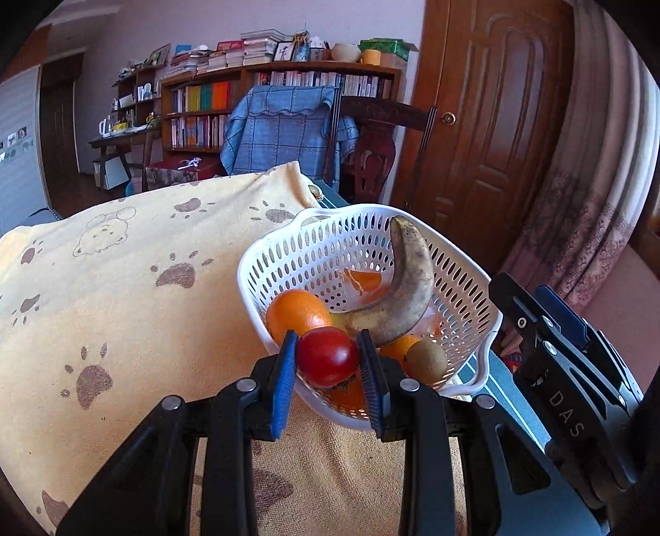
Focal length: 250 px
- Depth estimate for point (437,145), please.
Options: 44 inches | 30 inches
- 44 inches
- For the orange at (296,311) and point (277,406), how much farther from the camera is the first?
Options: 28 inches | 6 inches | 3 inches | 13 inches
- 3 inches
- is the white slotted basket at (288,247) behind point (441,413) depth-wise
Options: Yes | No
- Yes
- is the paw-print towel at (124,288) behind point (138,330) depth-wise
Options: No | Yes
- Yes
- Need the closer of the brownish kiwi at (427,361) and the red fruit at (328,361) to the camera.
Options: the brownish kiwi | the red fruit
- the red fruit
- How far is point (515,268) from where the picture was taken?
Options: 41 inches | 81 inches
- 41 inches
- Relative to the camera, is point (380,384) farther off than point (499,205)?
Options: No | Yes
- No
